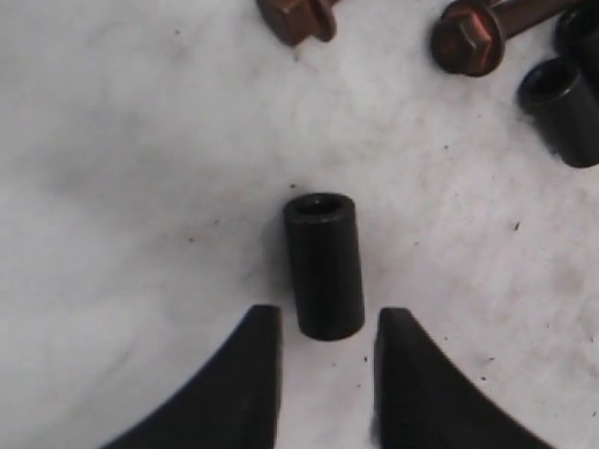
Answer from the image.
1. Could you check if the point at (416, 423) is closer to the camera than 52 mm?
no
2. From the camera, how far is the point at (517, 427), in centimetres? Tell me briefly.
The point at (517, 427) appears at a camera distance of 7.4 cm.
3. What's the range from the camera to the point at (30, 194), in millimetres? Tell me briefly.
The camera sees the point at (30, 194) at a depth of 113 mm.
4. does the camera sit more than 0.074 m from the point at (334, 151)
yes
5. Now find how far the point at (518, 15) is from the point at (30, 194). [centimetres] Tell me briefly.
The distance from the point at (30, 194) to the point at (518, 15) is 12.6 cm.
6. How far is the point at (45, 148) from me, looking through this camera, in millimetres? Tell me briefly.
Seen from the camera, the point at (45, 148) lies at a depth of 112 mm.
